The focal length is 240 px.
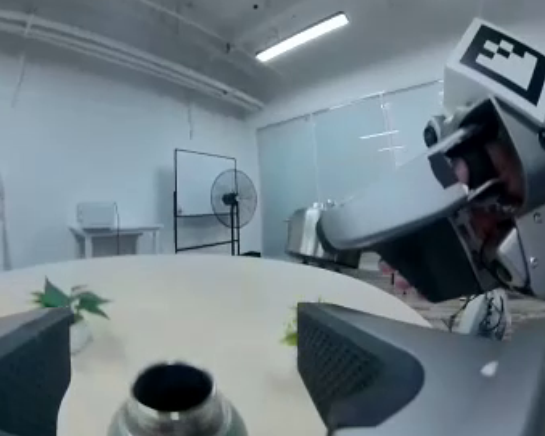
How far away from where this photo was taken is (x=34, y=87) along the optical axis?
1.455 metres

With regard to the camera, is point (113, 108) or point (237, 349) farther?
point (113, 108)

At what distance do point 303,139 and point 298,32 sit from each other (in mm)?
1735

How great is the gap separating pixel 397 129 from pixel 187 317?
3.562m

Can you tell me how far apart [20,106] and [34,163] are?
2.084 ft

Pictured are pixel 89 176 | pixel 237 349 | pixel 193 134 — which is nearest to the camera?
pixel 237 349

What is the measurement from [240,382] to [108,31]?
360.2 cm

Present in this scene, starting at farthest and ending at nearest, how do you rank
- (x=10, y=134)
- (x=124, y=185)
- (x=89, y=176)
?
(x=124, y=185)
(x=89, y=176)
(x=10, y=134)

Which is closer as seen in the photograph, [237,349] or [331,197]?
[237,349]

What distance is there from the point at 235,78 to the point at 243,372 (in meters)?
4.555

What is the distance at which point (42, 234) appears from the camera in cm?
167.3

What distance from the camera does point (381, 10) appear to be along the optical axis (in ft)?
9.395

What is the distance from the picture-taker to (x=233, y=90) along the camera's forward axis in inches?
131.81

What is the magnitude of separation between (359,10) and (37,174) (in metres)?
4.625

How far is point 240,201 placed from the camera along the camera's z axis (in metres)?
3.372

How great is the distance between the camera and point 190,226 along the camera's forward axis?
3.219 meters

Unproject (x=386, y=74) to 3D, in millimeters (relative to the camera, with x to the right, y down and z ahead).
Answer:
(1715, -1907, 3144)

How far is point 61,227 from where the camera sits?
1845 mm

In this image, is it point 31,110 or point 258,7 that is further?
point 258,7

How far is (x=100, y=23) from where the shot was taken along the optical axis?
6.210ft

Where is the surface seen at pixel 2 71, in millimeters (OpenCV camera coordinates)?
(-2549, -1457, 1127)

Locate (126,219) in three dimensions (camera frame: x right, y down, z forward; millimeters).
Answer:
(-1703, 52, 2508)

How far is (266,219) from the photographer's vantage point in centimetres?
443.0
